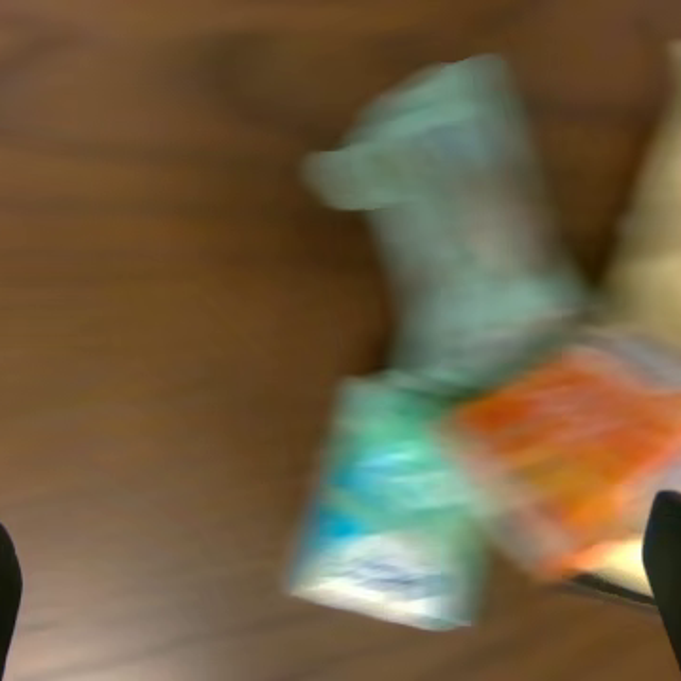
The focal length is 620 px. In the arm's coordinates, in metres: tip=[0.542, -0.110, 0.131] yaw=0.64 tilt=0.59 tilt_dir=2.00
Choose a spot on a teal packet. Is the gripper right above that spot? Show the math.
Teal packet: at (436, 167)
Where the gripper would land: (263, 484)
Offset right in the image ≈ 0.066 m
Offset up in the image ≈ 0.124 m
Image right, in the arm's axes = (cos(yaw), sin(yaw)) = (cos(0.64), sin(0.64)) = (0.802, 0.597)
Image up, in the arm's axes = (-sin(yaw), cos(yaw)) = (-0.597, 0.802)
Move = offset right × image right + offset up × image up = 0.066 × (0.802, 0.597) + 0.124 × (-0.597, 0.802) = (-0.021, 0.139) m
New position = tip + move = (0.542, -0.110) + (-0.021, 0.139) = (0.521, 0.029) m
Distance to move = √((-0.021)² + 0.139²) = 0.141 m
Lined up (within 0.02 m)? 0.141 ≥ 0.02, so no
